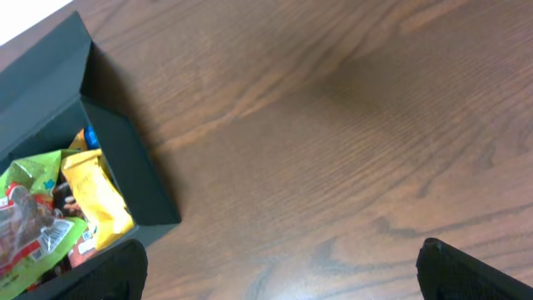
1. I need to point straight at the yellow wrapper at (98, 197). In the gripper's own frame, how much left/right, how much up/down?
The gripper should go 0.197 metres to the left and 0.098 metres down.
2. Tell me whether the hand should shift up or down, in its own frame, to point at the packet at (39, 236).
In the gripper's frame, pointing straight at the packet at (39, 236) requires the gripper to move down.
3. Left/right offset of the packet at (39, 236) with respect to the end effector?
Maybe 0.258 metres to the left.
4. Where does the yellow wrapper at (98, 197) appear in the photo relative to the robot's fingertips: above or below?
In the photo, the yellow wrapper at (98, 197) is above the robot's fingertips.
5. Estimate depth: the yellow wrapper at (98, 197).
Roughly 0.309 metres.
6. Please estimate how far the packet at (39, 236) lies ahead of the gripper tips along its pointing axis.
0.167 metres along the approach axis.
